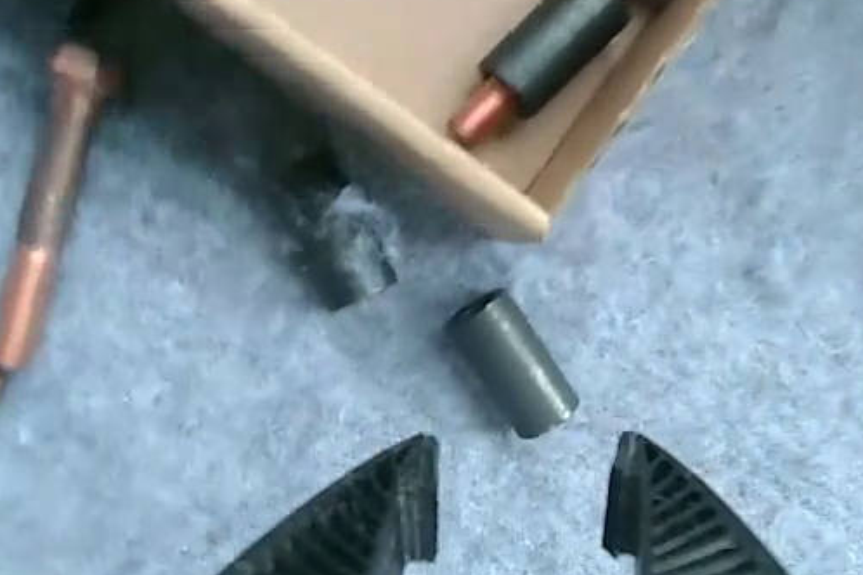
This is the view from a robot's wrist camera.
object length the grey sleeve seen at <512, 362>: 0.036m.
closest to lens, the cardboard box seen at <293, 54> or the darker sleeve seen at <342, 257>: The cardboard box.
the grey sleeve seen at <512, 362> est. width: 0.018m.
